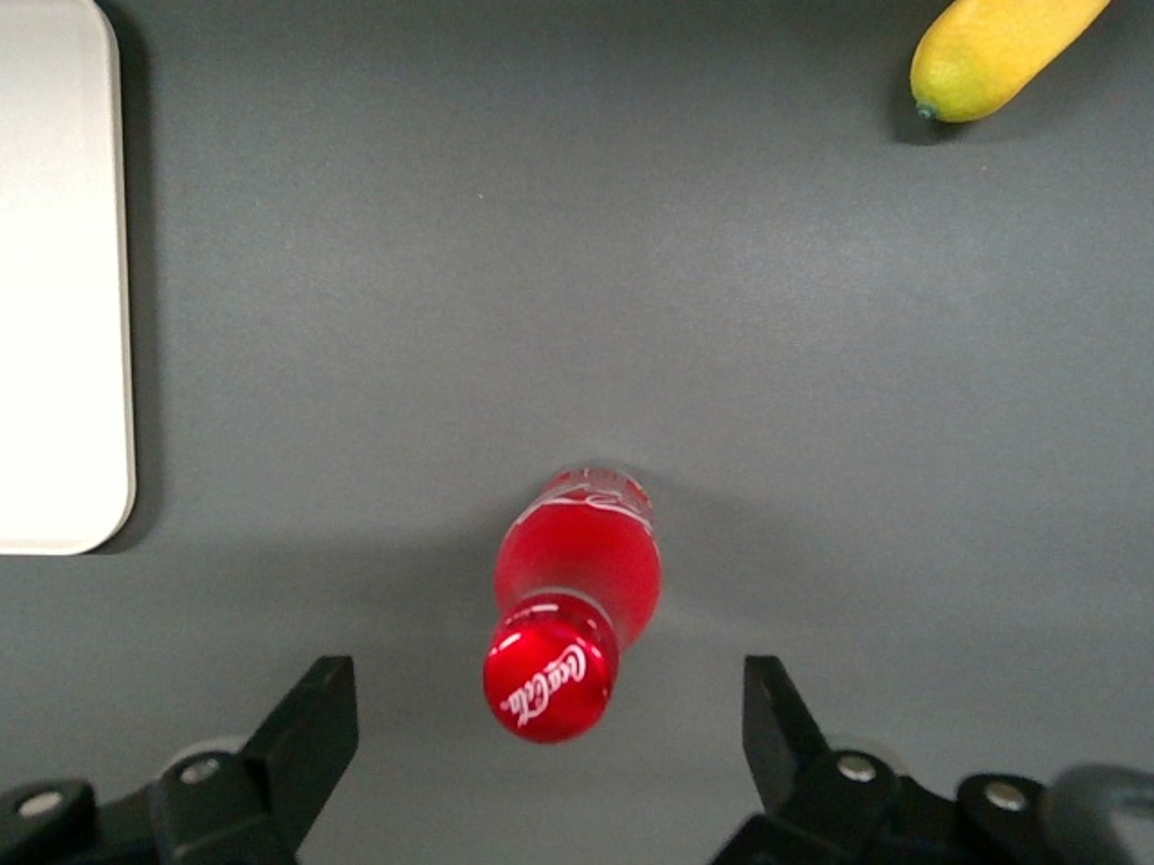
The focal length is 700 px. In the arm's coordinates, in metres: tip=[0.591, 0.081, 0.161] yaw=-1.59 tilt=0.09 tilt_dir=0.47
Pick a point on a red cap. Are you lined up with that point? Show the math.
Red cap: pixel (550, 662)
Where the gripper would land: (541, 671)
Offset right in the picture ~ 0.004 m
Offset up in the picture ~ 0.009 m
Picture right, in the arm's axes = (cos(yaw), sin(yaw)) = (cos(-1.59), sin(-1.59)) = (-0.019, -1.000)
Picture up, in the arm's axes = (-sin(yaw), cos(yaw)) = (1.000, -0.019)
Move = offset right * picture right + offset up * picture up = 0.004 * (-0.019, -1.000) + 0.009 * (1.000, -0.019) = (0.009, -0.004) m
New position = tip + move = (0.591, 0.081) + (0.009, -0.004) = (0.600, 0.077) m
Distance to move = sqrt(0.009**2 + (-0.004)**2) = 0.010 m
Lined up (within 0.02 m)? 0.010 < 0.02, so yes
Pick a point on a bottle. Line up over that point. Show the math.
Bottle: pixel (579, 563)
Where the gripper would land: (541, 671)
Offset right in the picture ~ 0.008 m
Offset up in the picture ~ 0.019 m
Picture right, in the arm's axes = (cos(yaw), sin(yaw)) = (cos(-1.59), sin(-1.59)) = (-0.019, -1.000)
Picture up, in the arm's axes = (-sin(yaw), cos(yaw)) = (1.000, -0.019)
Move = offset right * picture right + offset up * picture up = 0.008 * (-0.019, -1.000) + 0.019 * (1.000, -0.019) = (0.019, -0.008) m
New position = tip + move = (0.591, 0.081) + (0.019, -0.008) = (0.610, 0.073) m
Distance to move = sqrt(0.019**2 + (-0.008)**2) = 0.021 m
Lined up before the move (within 0.02 m)? 0.021 >= 0.02, so no
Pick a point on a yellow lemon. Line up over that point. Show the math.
Yellow lemon: pixel (987, 45)
Where the gripper would land: (541, 671)
Offset right in the picture ~ 0.161 m
Offset up in the picture ~ 0.192 m
Picture right, in the arm's axes = (cos(yaw), sin(yaw)) = (cos(-1.59), sin(-1.59)) = (-0.019, -1.000)
Picture up, in the arm's axes = (-sin(yaw), cos(yaw)) = (1.000, -0.019)
Move = offset right * picture right + offset up * picture up = 0.161 * (-0.019, -1.000) + 0.192 * (1.000, -0.019) = (0.189, -0.165) m
New position = tip + move = (0.591, 0.081) + (0.189, -0.165) = (0.780, -0.084) m
Distance to move = sqrt(0.189**2 + (-0.165)**2) = 0.251 m
Lined up before the move (within 0.02 m)? 0.251 >= 0.02, so no
